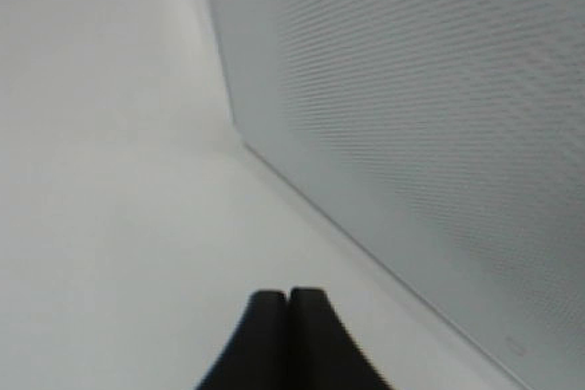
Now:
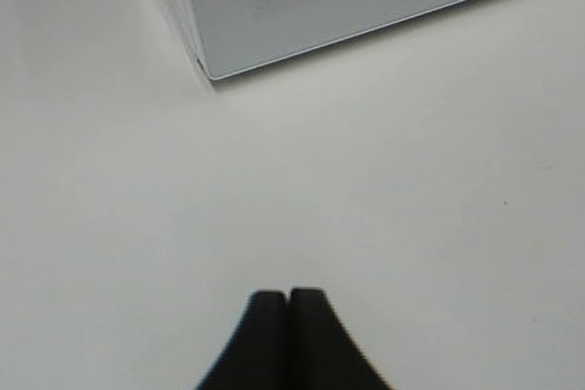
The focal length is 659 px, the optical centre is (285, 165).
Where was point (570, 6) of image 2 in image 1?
out of view
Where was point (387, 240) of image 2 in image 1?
out of view
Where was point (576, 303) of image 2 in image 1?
out of view
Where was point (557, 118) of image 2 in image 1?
out of view
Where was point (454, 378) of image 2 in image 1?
out of view
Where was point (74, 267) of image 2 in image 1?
out of view
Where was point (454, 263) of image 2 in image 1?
out of view
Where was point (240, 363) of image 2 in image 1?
on the gripper
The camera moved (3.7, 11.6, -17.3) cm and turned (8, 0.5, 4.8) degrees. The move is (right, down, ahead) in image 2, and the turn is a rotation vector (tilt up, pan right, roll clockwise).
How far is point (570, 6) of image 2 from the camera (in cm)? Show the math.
Match in image 1: out of view, so can't triangulate
Estimated depth ≈ 57.4 cm
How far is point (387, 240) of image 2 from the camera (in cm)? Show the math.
Match in image 1: out of view, so can't triangulate
Estimated depth ≈ 43.1 cm
